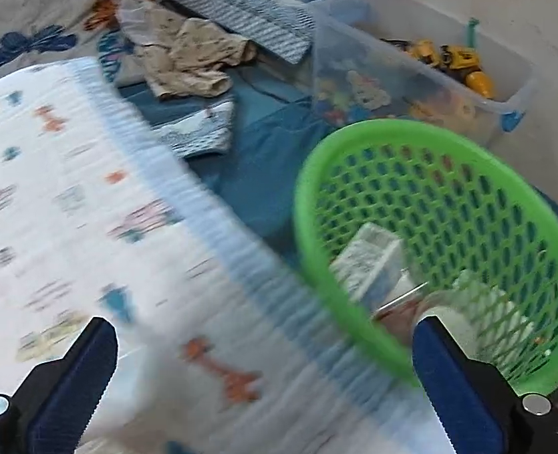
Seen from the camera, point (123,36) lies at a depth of 89.3 centimeters.
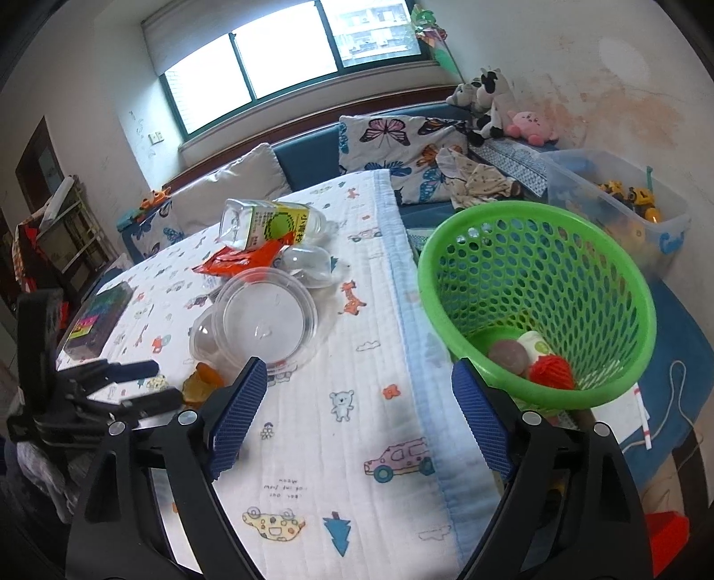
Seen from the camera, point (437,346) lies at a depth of 21.1 centimeters.
